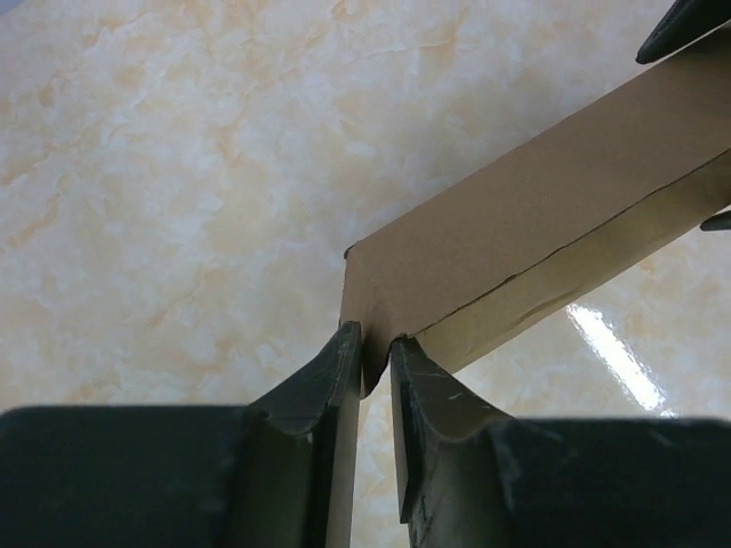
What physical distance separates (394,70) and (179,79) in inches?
7.18

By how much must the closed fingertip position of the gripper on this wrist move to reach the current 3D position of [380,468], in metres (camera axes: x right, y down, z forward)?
(0.006, 0.125, 0.182)

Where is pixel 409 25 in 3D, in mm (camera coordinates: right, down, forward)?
(32, -210, 374)

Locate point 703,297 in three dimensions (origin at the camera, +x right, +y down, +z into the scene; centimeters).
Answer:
(25.3, 1.7, 33.7)

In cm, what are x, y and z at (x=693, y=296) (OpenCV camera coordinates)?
(24.6, 1.6, 33.7)

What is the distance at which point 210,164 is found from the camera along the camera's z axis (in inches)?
14.40

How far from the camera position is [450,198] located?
168mm

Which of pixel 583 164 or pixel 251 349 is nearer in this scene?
pixel 583 164

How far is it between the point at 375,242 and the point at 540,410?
0.782 feet

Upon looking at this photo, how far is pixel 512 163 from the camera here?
0.554ft

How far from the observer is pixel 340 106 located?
0.37m

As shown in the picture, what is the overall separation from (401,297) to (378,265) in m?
0.02

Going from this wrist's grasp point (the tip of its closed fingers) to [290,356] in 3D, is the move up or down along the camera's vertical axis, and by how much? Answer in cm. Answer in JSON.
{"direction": "down", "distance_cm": 4.4}

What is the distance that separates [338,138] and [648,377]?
11.89 inches

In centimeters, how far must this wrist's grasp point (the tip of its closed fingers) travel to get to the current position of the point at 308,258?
21.2

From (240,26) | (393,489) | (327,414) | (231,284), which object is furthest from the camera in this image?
(240,26)

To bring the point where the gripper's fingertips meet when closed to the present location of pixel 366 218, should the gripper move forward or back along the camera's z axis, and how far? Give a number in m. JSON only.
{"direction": "forward", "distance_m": 0.205}

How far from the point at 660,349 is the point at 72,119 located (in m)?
0.51

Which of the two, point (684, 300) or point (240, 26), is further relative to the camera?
point (240, 26)

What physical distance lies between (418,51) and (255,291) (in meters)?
0.24

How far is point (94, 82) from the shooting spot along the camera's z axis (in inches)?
14.93

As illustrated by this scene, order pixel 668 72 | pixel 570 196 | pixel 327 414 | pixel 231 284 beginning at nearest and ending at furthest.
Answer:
pixel 327 414 → pixel 570 196 → pixel 668 72 → pixel 231 284

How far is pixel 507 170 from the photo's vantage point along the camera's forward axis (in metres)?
0.17

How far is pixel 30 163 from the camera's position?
37.2 cm

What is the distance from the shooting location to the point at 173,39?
15.00 inches

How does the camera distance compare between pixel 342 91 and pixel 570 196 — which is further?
pixel 342 91

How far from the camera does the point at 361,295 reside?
157mm
